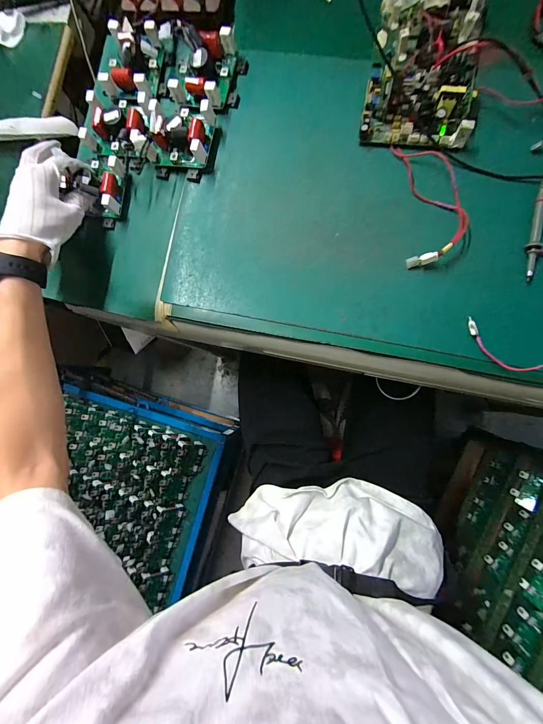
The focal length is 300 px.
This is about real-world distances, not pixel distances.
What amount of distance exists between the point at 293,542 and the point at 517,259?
1.600 ft

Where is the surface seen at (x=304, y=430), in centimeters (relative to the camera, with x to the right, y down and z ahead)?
(6.2, 13.0, 56.2)

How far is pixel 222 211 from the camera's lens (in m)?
0.397

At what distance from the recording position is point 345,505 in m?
0.476

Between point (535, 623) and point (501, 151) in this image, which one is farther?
point (535, 623)

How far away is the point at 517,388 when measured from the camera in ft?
1.163

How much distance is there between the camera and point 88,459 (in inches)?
32.48

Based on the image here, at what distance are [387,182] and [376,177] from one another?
15mm

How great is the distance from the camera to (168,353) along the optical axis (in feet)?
4.155

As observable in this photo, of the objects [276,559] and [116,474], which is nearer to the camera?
[276,559]

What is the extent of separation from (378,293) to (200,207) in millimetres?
261

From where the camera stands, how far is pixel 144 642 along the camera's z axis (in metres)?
0.210

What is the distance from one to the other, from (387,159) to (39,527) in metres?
0.527

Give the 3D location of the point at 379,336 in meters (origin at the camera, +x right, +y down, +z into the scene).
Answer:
(0.131, -0.031, 0.362)

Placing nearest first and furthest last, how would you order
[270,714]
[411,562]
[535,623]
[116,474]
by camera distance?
[270,714] < [411,562] < [535,623] < [116,474]

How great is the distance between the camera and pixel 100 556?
0.265 m

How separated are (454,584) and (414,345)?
76.8cm

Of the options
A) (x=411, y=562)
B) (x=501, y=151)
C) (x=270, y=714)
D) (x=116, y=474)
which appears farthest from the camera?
(x=116, y=474)

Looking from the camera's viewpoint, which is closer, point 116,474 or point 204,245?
point 204,245

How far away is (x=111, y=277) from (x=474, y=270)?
1.536ft

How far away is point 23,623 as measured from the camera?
19.6cm

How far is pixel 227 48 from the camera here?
397 millimetres

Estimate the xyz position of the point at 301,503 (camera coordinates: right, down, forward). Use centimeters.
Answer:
(5.2, 24.2, 51.1)
